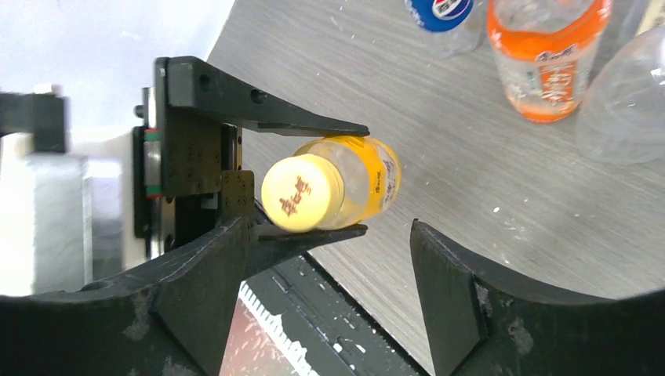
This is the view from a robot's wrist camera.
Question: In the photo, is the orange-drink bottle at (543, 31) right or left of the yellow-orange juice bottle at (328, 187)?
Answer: Right.

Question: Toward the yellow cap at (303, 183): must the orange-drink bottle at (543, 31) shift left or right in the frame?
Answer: Left.

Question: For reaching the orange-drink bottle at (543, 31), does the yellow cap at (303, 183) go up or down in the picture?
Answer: Up.

